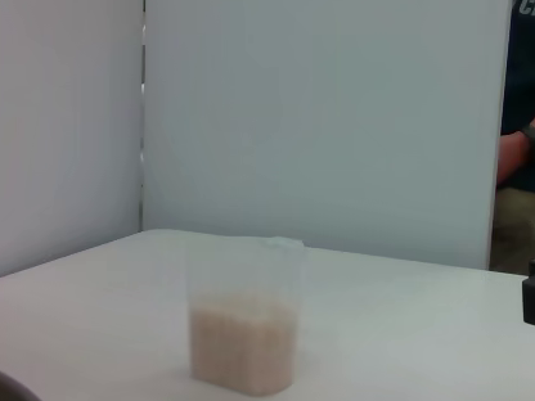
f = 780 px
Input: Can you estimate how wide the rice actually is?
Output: around 6.0 centimeters
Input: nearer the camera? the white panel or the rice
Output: the rice
